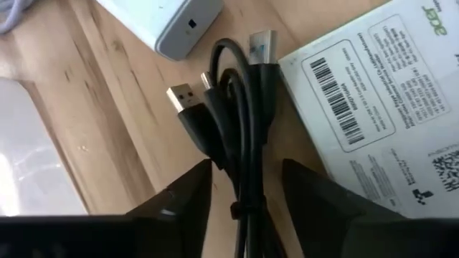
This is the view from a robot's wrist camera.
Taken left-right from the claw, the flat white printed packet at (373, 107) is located 0.043 metres right.
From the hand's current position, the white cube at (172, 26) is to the left.
